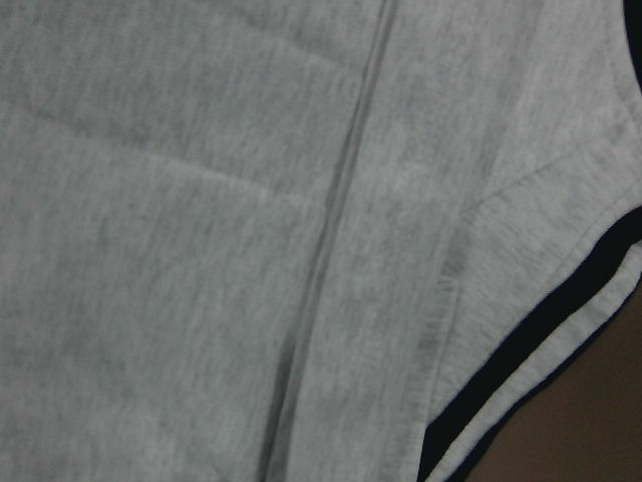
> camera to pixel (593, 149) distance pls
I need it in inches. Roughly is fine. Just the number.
6
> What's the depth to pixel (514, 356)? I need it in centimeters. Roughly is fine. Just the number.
17
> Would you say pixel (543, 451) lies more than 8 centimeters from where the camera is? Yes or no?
yes
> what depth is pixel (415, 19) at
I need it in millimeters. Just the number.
133
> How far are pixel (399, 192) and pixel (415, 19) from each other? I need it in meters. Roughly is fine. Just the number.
0.05
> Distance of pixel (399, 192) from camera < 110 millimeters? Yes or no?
no
